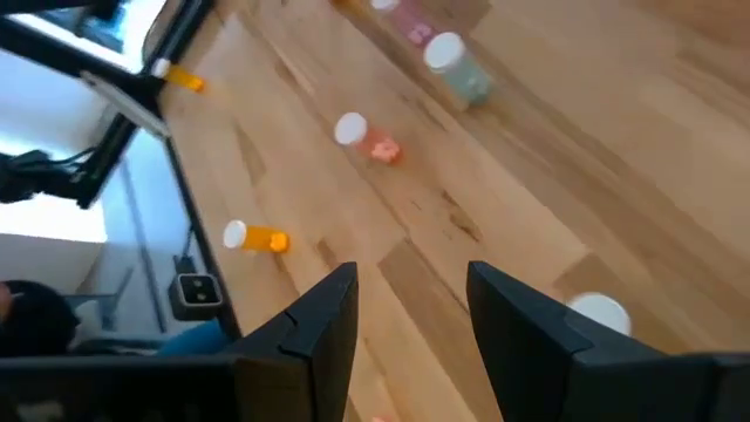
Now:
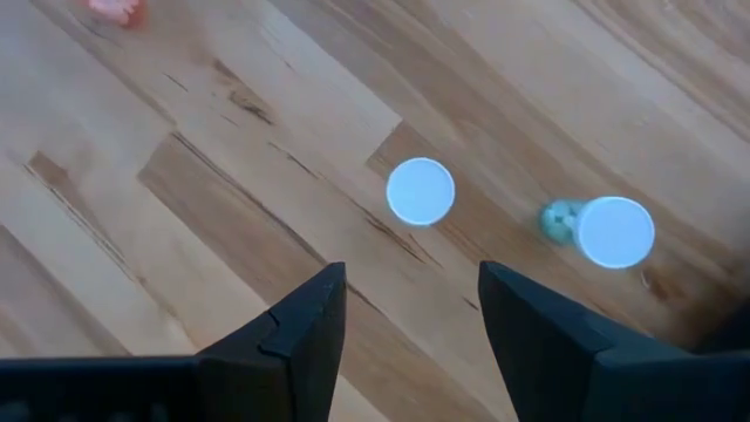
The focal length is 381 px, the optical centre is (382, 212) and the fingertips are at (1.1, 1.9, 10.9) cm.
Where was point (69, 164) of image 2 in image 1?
[337, 249]
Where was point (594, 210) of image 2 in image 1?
out of view
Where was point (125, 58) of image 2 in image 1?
[384, 184]
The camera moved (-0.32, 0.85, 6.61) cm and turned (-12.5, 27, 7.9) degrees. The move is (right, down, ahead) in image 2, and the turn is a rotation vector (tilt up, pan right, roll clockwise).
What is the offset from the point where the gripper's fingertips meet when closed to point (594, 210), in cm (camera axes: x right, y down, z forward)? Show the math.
Match in image 1: out of view, so can't triangulate
Depth by eye ≈ 14.0 cm
Right of the camera = (x - centre x) × depth / focal length = (594 - 382) × 14.0 / 381 = 7.8 cm
Down from the camera = (y - centre y) × depth / focal length = (210 - 212) × 14.0 / 381 = -0.1 cm
From the fingertips = (right, down, depth) - fingertips = (7.8, -0.1, 14.0) - (1.1, 1.9, 10.9) = (6.7, -2.0, 3.1) cm
Between the fingers? no
